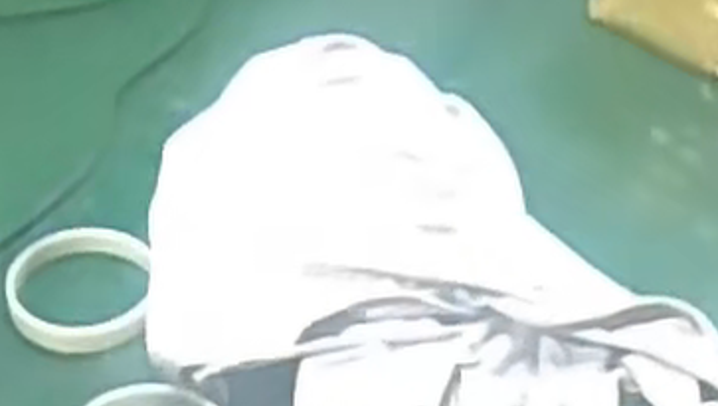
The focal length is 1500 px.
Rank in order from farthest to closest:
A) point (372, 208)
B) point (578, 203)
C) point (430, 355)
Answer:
point (578, 203)
point (372, 208)
point (430, 355)

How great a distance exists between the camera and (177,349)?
751 mm

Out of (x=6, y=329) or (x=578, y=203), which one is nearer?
(x=6, y=329)

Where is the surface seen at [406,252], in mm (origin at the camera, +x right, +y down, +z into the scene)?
(25, 26, 793)

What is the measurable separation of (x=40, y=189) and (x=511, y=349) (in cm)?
30.9

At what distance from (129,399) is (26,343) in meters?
0.077

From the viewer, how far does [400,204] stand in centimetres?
82.7

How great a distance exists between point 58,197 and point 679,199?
39.3cm

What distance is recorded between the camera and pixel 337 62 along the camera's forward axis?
914 millimetres

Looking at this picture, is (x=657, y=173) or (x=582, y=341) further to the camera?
(x=657, y=173)

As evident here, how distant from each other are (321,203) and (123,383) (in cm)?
14.8

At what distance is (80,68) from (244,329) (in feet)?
1.051

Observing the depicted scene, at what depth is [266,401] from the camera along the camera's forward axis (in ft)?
2.424

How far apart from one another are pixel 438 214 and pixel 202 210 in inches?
5.05

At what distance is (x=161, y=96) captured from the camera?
38.51 inches

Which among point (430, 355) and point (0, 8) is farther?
point (0, 8)

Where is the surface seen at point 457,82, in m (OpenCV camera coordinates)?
(0.067, -0.082, 1.043)

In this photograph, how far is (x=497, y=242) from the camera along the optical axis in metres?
0.806

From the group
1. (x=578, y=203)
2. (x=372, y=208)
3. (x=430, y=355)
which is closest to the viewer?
(x=430, y=355)

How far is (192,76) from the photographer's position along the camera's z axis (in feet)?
3.271

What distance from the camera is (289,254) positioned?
0.788 metres

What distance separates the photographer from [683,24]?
3.281ft

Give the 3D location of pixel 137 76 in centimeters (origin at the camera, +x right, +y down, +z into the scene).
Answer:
(-14.7, -8.4, 99.3)
